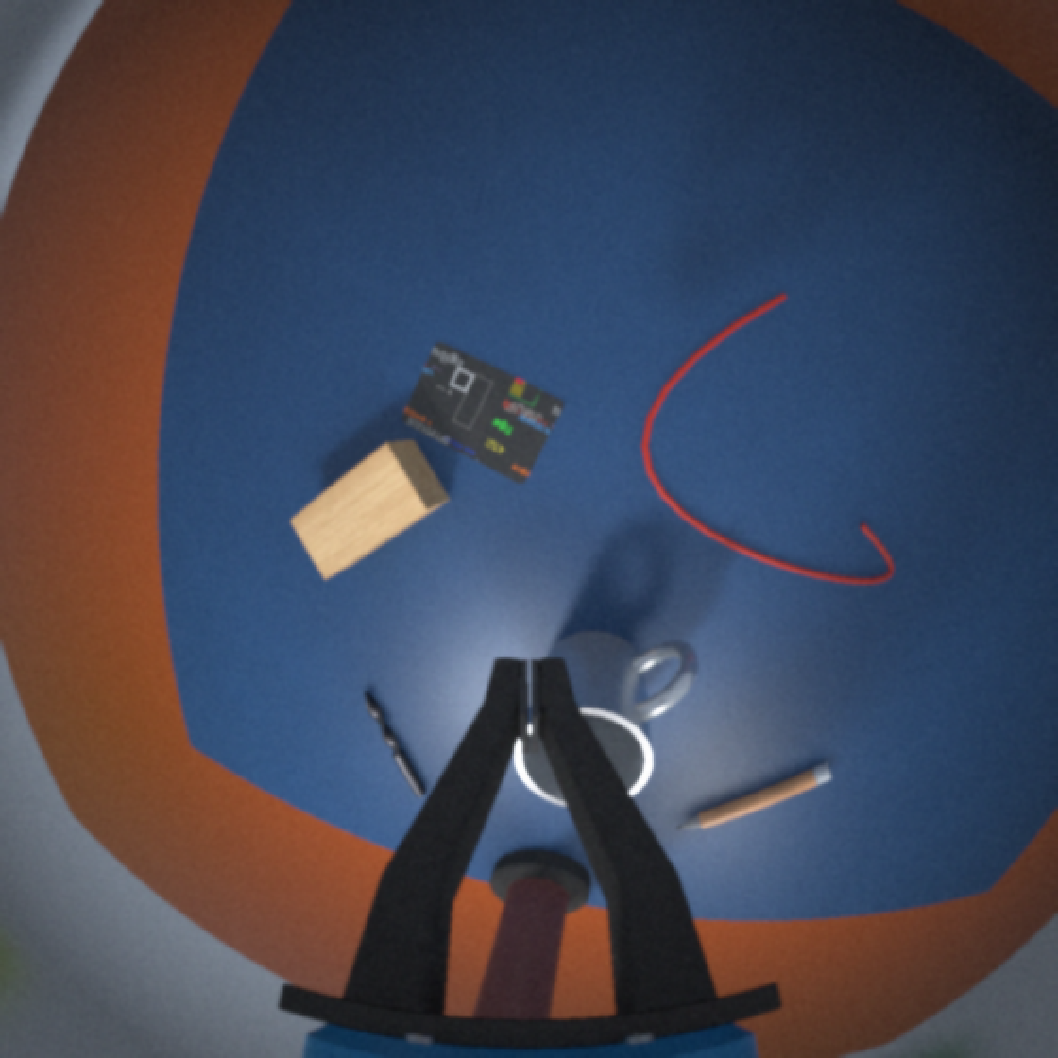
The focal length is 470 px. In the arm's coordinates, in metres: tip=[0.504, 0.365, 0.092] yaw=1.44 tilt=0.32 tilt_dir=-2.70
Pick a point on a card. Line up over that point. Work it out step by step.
Card: at (482, 412)
Where the gripper would land: (573, 552)
Offset right in the picture: about -0.053 m
Offset up in the picture: about 0.082 m
Picture right, in the arm's axes = (cos(yaw), sin(yaw)) = (cos(1.44), sin(1.44)) = (0.130, 0.991)
Picture up, in the arm's axes = (-sin(yaw), cos(yaw)) = (-0.991, 0.130)
Move = offset right * picture right + offset up * picture up = -0.053 * (0.130, 0.991) + 0.082 * (-0.991, 0.130) = (-0.088, -0.042) m
Goal = tip + move = (0.504, 0.365) + (-0.088, -0.042) = (0.416, 0.323) m
Length of the move = sqrt((-0.088)^2 + (-0.042)^2) = 0.098 m
Lined up already (within 0.02 m)? 0.098 >= 0.02, so no
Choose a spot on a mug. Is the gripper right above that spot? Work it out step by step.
Mug: at (613, 696)
Where the gripper would land: (573, 552)
Offset right in the picture: about 0.027 m
Offset up in the picture: about -0.051 m
Picture right, in the arm's axes = (cos(yaw), sin(yaw)) = (cos(1.44), sin(1.44)) = (0.130, 0.991)
Picture up, in the arm's axes = (-sin(yaw), cos(yaw)) = (-0.991, 0.130)
Move = offset right * picture right + offset up * picture up = 0.027 * (0.130, 0.991) + (-0.051) * (-0.991, 0.130) = (0.054, 0.020) m
Goal = tip + move = (0.504, 0.365) + (0.054, 0.020) = (0.558, 0.385) m
Length of the move = sqrt(0.054^2 + 0.020^2) = 0.058 m
Lined up (within 0.02 m)? 0.058 >= 0.02, so no
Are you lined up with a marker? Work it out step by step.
Marker: at (760, 798)
Where the gripper would land: (573, 552)
Offset right in the picture: about 0.148 m
Offset up in the picture: about -0.181 m
Picture right, in the arm's axes = (cos(yaw), sin(yaw)) = (cos(1.44), sin(1.44)) = (0.130, 0.991)
Picture up, in the arm's axes = (-sin(yaw), cos(yaw)) = (-0.991, 0.130)
Move = offset right * picture right + offset up * picture up = 0.148 * (0.130, 0.991) + (-0.181) * (-0.991, 0.130) = (0.199, 0.123) m
Goal = tip + move = (0.504, 0.365) + (0.199, 0.123) = (0.703, 0.488) m
Length of the move = sqrt(0.199^2 + 0.123^2) = 0.234 m
Lined up (within 0.02 m)? 0.234 >= 0.02, so no
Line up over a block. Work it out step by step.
Block: at (369, 507)
Where the gripper would land: (573, 552)
Offset right in the picture: about -0.110 m
Offset up in the picture: about 0.031 m
Picture right, in the arm's axes = (cos(yaw), sin(yaw)) = (cos(1.44), sin(1.44)) = (0.130, 0.991)
Picture up, in the arm's axes = (-sin(yaw), cos(yaw)) = (-0.991, 0.130)
Move = offset right * picture right + offset up * picture up = -0.110 * (0.130, 0.991) + 0.031 * (-0.991, 0.130) = (-0.045, -0.105) m
Goal = tip + move = (0.504, 0.365) + (-0.045, -0.105) = (0.459, 0.260) m
Length of the move = sqrt((-0.045)^2 + (-0.105)^2) = 0.114 m
Lined up already (within 0.02 m)? 0.114 >= 0.02, so no
